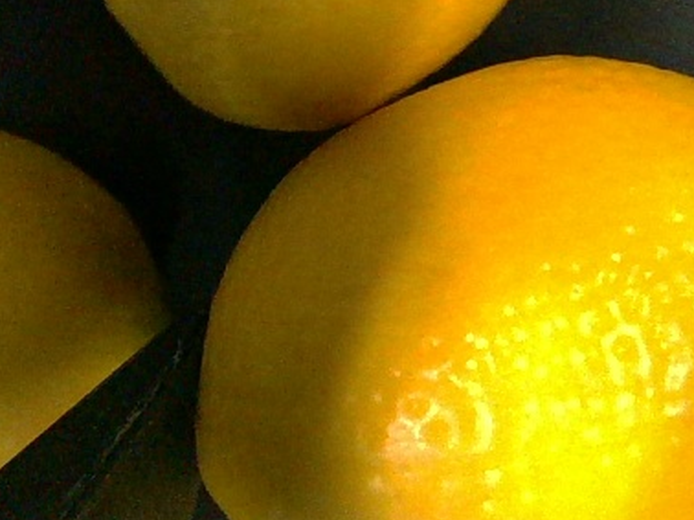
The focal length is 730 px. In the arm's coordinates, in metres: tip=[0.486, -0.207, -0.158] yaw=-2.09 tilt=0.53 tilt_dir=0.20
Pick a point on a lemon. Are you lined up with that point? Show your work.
Lemon: pixel (586, 269)
Going straight down, the gripper lands at: (495, 331)
Offset right in the image ≈ 0.017 m
Offset up in the image ≈ 0.019 m
Image right, in the arm's axes = (cos(yaw), sin(yaw)) = (cos(-2.09), sin(-2.09)) = (-0.496, -0.868)
Image up, in the arm's axes = (-sin(yaw), cos(yaw)) = (0.868, -0.496)
Move = offset right × image right + offset up × image up = 0.017 × (-0.496, -0.868) + 0.019 × (0.868, -0.496) = (0.008, -0.024) m
Target = tip + move = (0.486, -0.207) + (0.008, -0.024) = (0.494, -0.231) m
Distance to move = √(0.008² + (-0.024)²) = 0.025 m
Lined up (within 0.02 m)? 0.025 ≥ 0.02, so no
